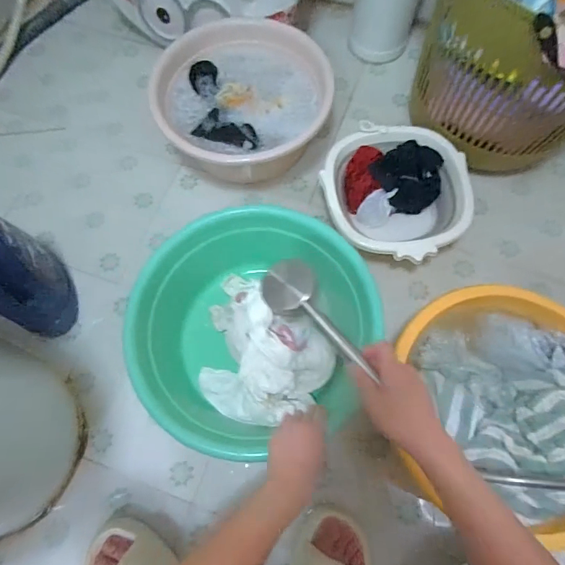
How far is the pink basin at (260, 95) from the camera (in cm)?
79.5
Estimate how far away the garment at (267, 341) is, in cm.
63.3
